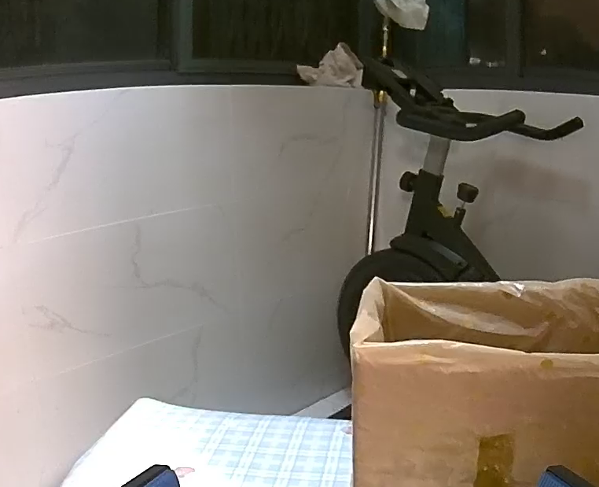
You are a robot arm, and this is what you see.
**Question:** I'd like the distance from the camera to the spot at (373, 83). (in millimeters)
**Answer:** Roughly 1472 millimeters

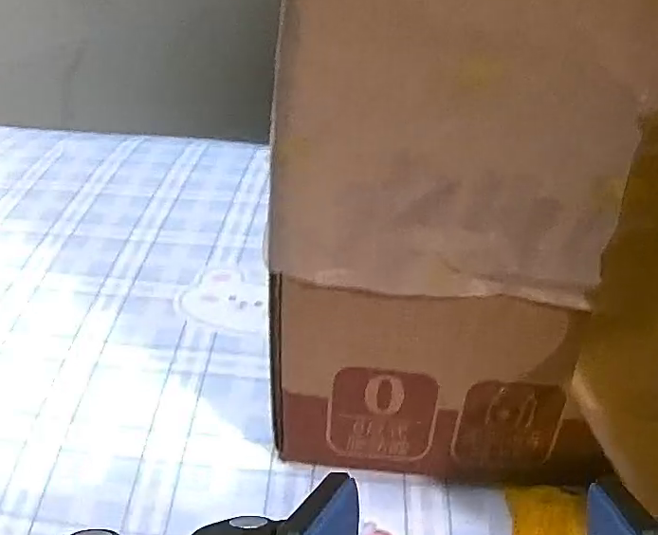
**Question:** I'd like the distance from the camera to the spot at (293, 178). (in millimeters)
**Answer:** Roughly 194 millimeters

